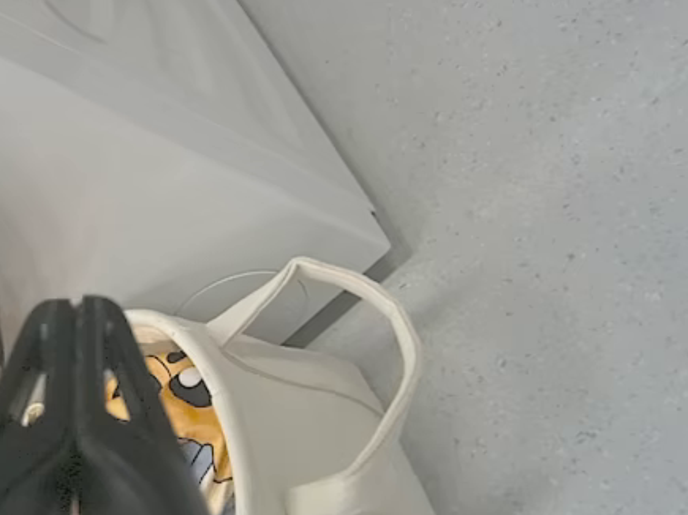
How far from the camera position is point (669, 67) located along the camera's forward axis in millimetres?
626

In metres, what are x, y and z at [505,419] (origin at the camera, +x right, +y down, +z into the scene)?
(0.106, 0.114, 0.605)

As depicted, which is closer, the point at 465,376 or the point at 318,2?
the point at 465,376

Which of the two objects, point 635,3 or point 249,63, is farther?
point 249,63

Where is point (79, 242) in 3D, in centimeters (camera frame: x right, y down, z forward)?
(-18.1, -1.2, 52.5)

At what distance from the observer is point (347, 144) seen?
790 millimetres

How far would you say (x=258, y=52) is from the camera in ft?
2.760

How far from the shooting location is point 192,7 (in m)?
0.764

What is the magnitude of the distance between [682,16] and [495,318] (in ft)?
0.795

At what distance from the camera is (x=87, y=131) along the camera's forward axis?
18.36 inches

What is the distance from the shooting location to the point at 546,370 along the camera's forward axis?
600 mm

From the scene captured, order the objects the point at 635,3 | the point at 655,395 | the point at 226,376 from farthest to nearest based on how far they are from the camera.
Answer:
the point at 635,3, the point at 655,395, the point at 226,376

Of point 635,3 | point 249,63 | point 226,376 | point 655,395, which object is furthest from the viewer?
point 249,63

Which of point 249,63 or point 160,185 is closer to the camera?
point 160,185

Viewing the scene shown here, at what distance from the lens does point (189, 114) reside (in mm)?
532

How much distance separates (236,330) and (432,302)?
8.09 inches

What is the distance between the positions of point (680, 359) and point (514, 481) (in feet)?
0.418

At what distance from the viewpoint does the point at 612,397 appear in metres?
0.567

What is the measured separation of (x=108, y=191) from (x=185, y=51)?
7.30 inches

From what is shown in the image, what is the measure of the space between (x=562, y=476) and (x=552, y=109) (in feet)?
0.901

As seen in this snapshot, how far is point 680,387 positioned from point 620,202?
13.3 cm

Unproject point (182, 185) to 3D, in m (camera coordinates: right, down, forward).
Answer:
(-0.108, -0.050, 0.530)

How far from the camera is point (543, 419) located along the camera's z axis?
58.9cm
